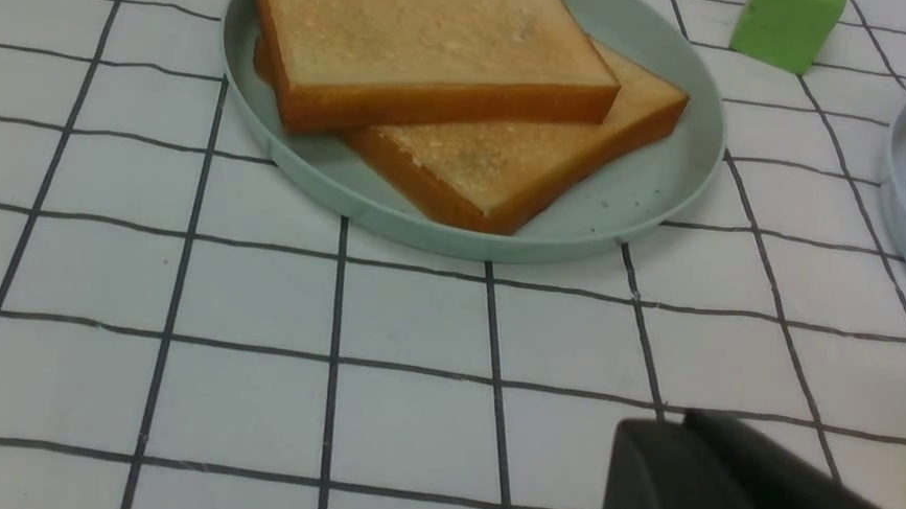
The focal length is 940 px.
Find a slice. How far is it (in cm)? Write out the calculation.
Pixel: (419, 24)
Endpoints: (259, 15), (564, 5)
Size in pixels = √((564 - 259)² + (15 - 5)²) = 305 px
Physical size ≈ 11.5 cm
Distance from the camera = focal length × physical size / size in pixels = 940 × 11.5 / 305 = 35.4 cm
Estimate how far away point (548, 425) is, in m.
0.266
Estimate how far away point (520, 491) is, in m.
0.251
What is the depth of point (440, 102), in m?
0.310
